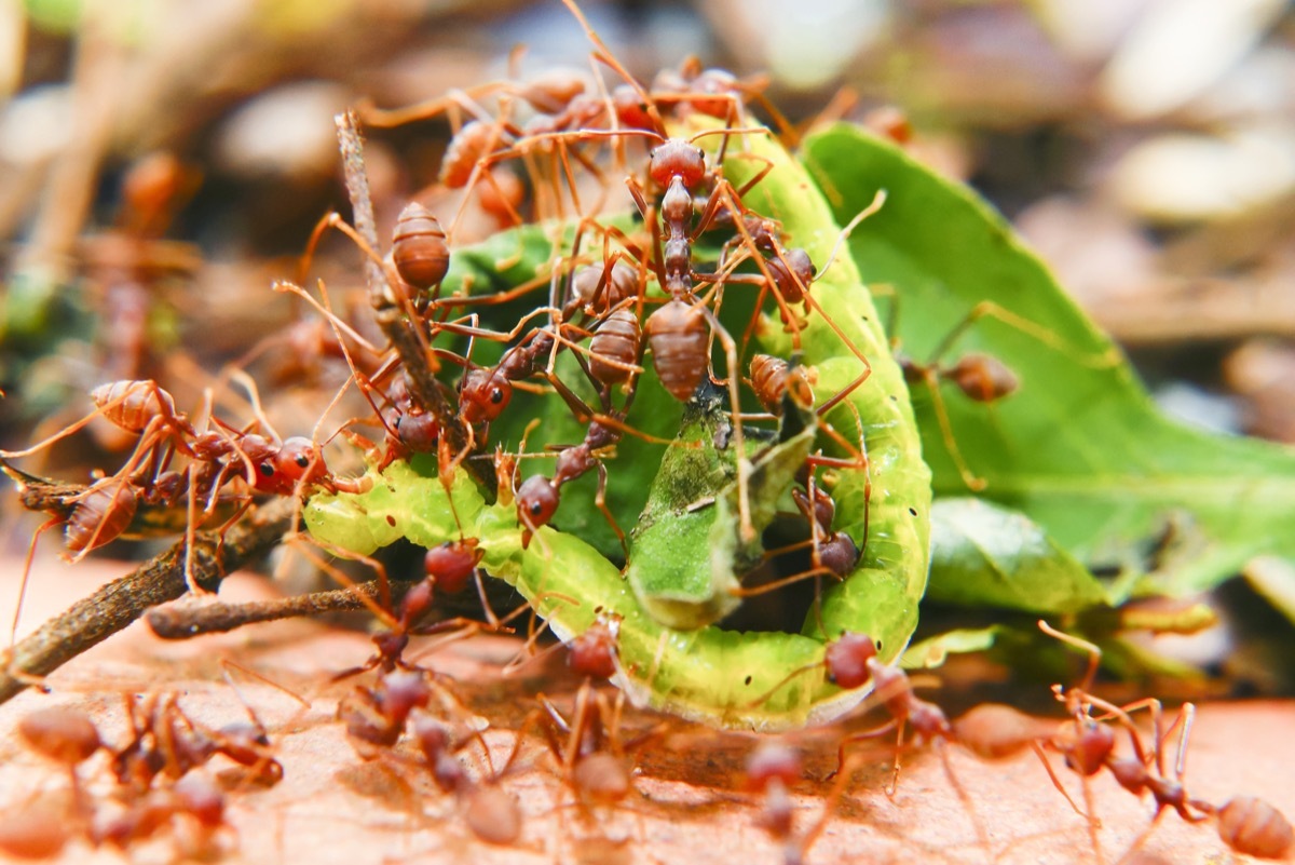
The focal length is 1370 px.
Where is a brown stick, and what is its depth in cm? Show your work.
Location: (389, 300)
Edges: (335, 119), (487, 487)
Size in pixels = √((487 − 335)² + (487 − 119)²) = 398 px
Real size ≈ 1.1 cm
Depth = focal length × real size ÷ size in pixels = 1370 × 1.1 ÷ 398 = 3.8 cm
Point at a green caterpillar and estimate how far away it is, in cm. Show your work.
Location: (600, 586)
Edges: (336, 545), (911, 416)
Size in pixels = √((911 − 336)² + (545 − 416)²) = 589 px
Real size ≈ 1.6 cm
Depth = focal length × real size ÷ size in pixels = 1370 × 1.6 ÷ 589 = 3.7 cm
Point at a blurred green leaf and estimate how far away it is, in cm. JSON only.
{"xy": [1004, 563], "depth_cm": 4.3}
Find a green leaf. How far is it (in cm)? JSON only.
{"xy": [708, 515], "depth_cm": 3.8}
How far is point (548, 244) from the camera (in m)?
0.04
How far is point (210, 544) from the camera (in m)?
0.04
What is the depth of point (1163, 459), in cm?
5.3
